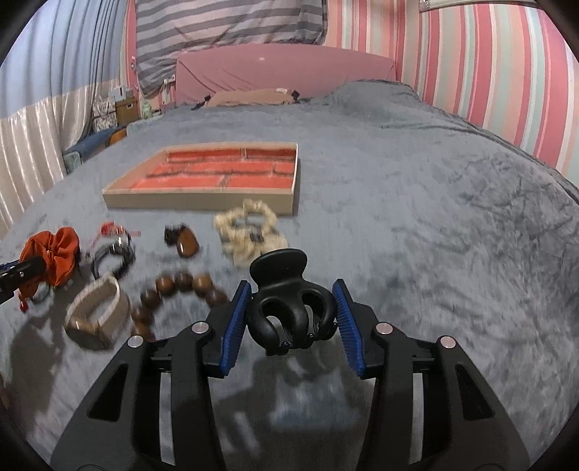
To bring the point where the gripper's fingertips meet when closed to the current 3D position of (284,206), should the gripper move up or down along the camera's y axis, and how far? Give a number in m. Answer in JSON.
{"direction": "up", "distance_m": 0.068}

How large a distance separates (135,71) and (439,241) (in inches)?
103.56

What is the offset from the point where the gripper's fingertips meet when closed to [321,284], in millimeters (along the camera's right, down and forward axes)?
(29, 14, 74)

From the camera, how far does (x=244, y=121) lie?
844 mm

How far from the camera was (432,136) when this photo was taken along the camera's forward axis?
1.718 feet

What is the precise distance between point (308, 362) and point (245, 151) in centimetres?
44.5

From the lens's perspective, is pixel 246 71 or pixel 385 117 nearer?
pixel 385 117

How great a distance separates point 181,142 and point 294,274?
2.231 ft

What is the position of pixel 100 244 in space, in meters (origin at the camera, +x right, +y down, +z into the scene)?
(-0.265, 0.019, 0.230)

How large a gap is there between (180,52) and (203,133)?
158.2cm

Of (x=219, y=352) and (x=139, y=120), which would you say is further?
(x=139, y=120)

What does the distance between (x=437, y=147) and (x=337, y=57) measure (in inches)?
63.63

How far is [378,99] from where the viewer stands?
3.353 ft

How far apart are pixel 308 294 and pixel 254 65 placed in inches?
78.96

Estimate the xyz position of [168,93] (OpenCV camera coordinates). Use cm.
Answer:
(-116.8, -132.0, 162.1)

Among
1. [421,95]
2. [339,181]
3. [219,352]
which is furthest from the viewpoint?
[421,95]

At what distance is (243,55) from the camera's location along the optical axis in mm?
1439

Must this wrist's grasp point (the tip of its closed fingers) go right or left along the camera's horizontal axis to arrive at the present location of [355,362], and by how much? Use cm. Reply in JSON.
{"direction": "right", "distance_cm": 2.2}

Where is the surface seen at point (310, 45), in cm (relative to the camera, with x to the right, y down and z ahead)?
(17.8, -158.6, 142.7)

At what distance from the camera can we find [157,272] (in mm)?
201

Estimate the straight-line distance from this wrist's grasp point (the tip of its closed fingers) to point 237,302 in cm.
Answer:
4.2

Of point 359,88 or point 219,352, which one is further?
point 359,88

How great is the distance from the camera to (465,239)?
25.4 cm

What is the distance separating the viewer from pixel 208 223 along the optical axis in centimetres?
27.3

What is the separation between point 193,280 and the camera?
18.5 centimetres

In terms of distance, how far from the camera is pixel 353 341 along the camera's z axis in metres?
0.073

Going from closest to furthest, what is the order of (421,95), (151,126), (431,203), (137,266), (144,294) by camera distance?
(144,294)
(137,266)
(431,203)
(151,126)
(421,95)
